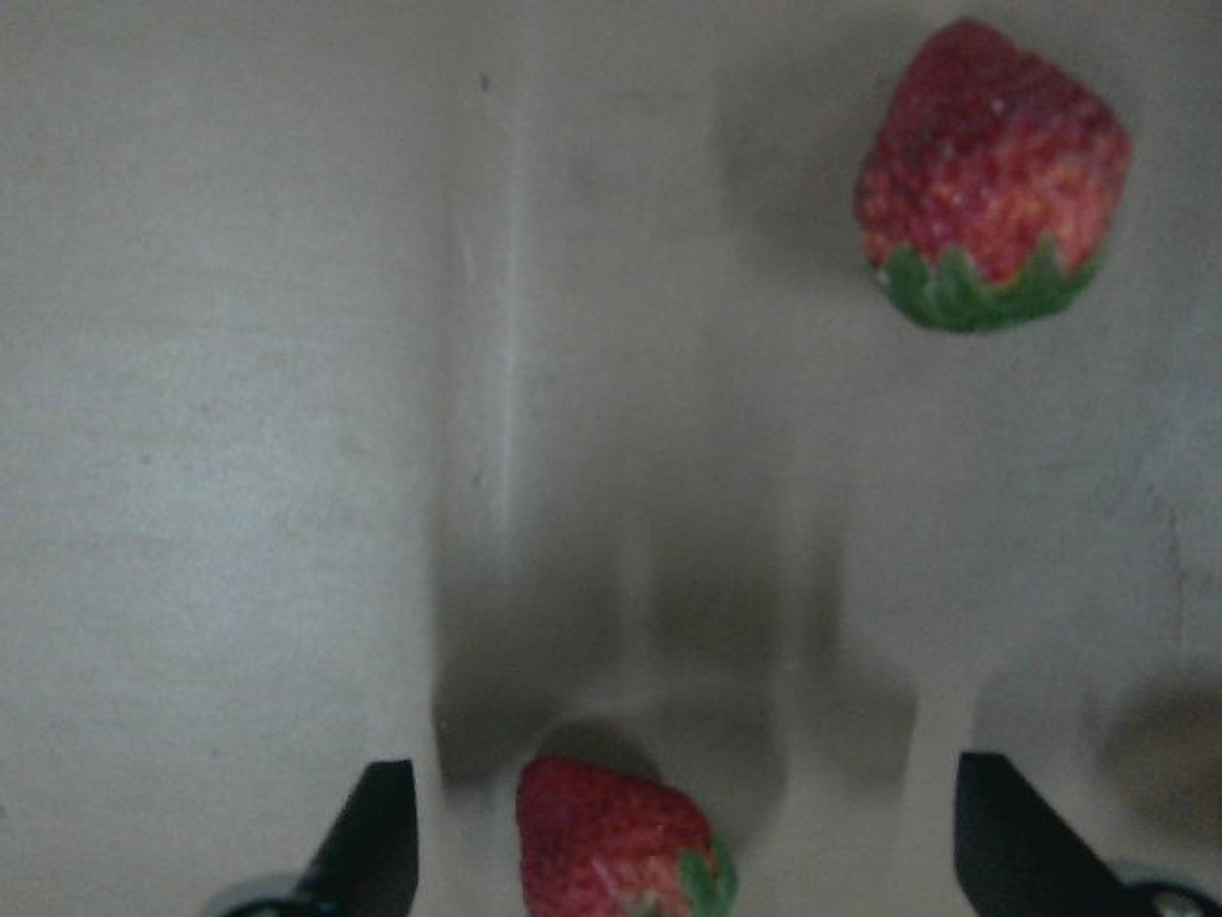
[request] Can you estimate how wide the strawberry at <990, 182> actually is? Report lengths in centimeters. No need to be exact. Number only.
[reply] 3
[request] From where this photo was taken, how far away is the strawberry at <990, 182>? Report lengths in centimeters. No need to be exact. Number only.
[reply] 10
